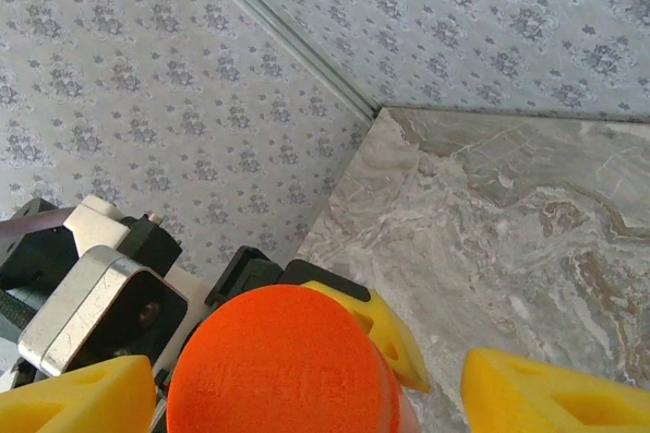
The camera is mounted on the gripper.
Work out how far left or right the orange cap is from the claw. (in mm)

5mm left.

